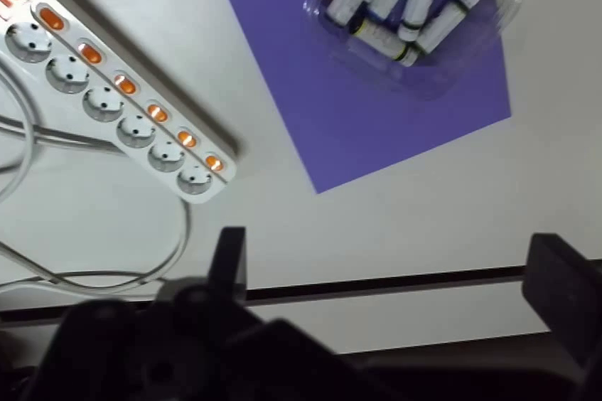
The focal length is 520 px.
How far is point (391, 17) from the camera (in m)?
0.529
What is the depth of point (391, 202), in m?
0.700
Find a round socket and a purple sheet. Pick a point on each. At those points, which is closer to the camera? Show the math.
Round socket: at (65, 68), depth: about 50.7 cm
Purple sheet: at (362, 125), depth: about 62.1 cm
Comparison: 50.7 < 62.1
Answer: round socket
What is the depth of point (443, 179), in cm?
69.2
